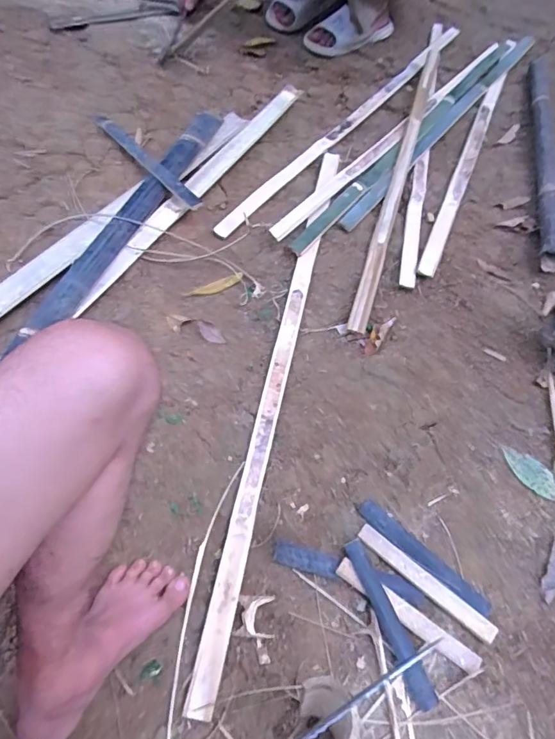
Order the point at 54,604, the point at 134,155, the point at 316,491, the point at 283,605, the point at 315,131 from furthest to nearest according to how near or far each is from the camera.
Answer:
the point at 315,131 → the point at 134,155 → the point at 316,491 → the point at 283,605 → the point at 54,604

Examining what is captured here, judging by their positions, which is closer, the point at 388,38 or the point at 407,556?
the point at 407,556

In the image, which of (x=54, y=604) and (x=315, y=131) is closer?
(x=54, y=604)

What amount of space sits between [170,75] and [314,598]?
3.817 ft

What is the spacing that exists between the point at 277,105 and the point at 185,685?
113.3 cm

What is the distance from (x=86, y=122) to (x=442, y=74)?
0.901 m

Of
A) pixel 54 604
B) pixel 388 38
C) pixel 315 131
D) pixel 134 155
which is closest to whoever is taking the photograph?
pixel 54 604

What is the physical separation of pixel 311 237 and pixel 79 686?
2.571 ft

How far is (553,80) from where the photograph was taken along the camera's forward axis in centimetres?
125.7

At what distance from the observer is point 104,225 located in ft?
3.015

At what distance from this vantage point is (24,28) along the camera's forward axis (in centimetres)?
112.3

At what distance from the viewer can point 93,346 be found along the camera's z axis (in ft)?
1.229

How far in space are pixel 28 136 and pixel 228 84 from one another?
0.479 m

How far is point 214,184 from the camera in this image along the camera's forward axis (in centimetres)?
102.3

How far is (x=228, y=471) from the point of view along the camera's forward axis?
29.29 inches

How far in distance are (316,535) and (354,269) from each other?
0.488 m

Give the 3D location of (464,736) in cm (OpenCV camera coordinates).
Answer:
(22.7, 44.6, 59.1)

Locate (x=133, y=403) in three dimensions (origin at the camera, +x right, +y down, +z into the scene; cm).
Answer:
(-11.7, 2.8, 39.6)

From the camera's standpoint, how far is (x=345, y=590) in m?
0.671

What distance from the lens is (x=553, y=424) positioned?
79.6cm

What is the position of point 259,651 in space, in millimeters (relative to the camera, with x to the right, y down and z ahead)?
(-24, 369, 634)

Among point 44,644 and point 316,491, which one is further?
point 316,491

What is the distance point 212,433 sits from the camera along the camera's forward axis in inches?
30.37
